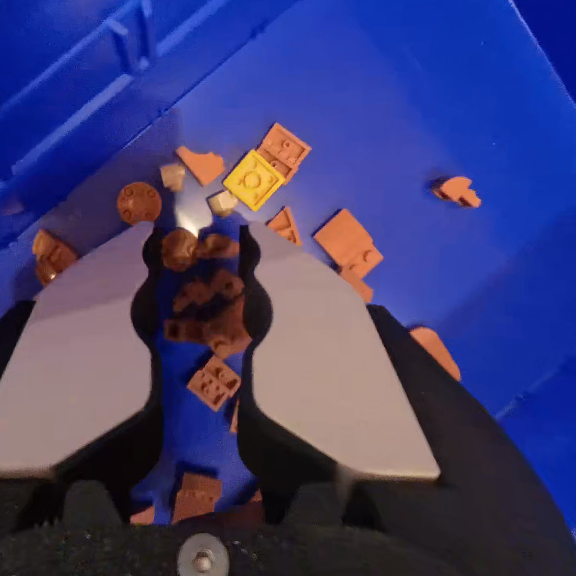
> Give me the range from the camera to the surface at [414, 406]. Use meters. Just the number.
0.080
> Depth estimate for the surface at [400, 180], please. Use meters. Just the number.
0.180
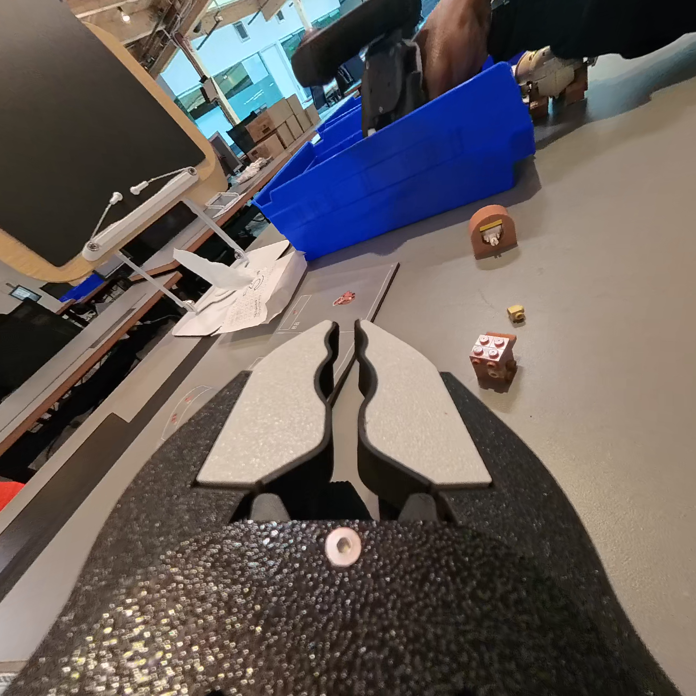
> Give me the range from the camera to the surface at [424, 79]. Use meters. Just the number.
0.276
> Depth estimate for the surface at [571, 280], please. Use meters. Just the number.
0.190
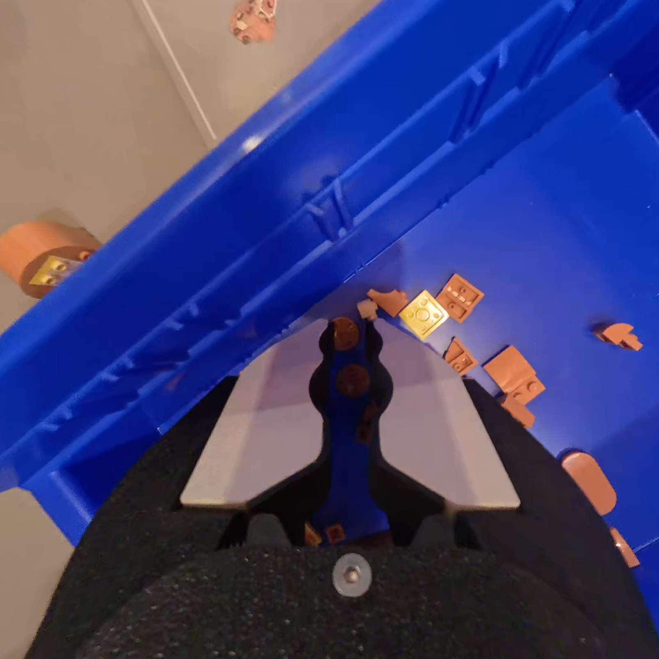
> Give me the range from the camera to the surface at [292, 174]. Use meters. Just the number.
0.069
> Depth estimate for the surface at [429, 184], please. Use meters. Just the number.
0.116
